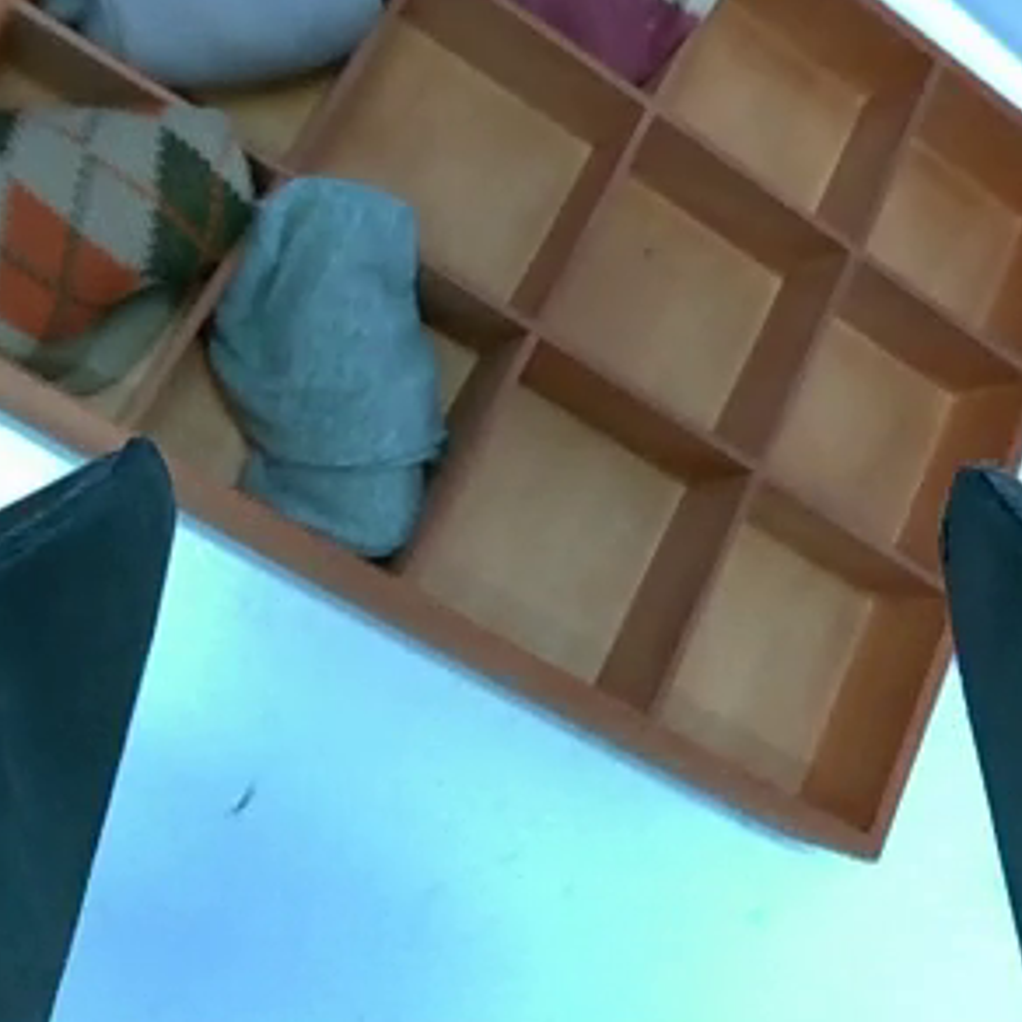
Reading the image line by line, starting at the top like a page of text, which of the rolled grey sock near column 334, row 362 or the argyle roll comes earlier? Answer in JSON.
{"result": "the argyle roll"}
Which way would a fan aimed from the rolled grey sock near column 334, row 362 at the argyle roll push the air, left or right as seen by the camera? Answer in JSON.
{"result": "left"}
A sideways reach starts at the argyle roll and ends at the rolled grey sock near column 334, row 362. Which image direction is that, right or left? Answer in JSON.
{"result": "right"}
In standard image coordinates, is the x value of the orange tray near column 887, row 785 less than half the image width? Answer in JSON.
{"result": "no"}
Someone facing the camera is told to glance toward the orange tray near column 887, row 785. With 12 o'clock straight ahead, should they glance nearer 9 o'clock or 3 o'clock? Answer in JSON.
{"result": "9 o'clock"}
